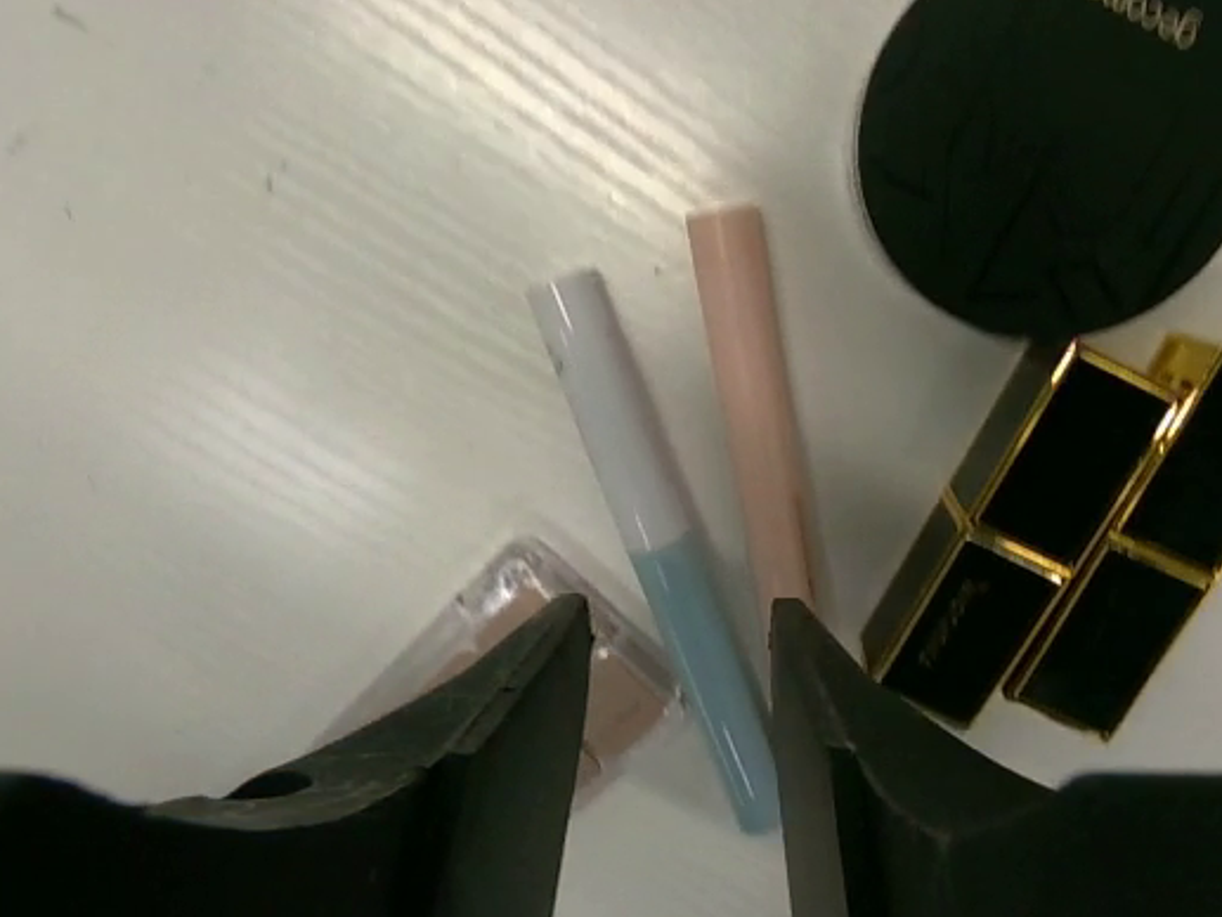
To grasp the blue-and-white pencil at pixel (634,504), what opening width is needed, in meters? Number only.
0.016
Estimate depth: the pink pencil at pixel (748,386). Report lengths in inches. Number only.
7.1
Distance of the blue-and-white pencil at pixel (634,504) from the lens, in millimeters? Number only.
189
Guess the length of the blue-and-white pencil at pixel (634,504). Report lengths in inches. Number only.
5.0
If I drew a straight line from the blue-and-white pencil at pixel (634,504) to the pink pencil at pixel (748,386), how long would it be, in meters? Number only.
0.033
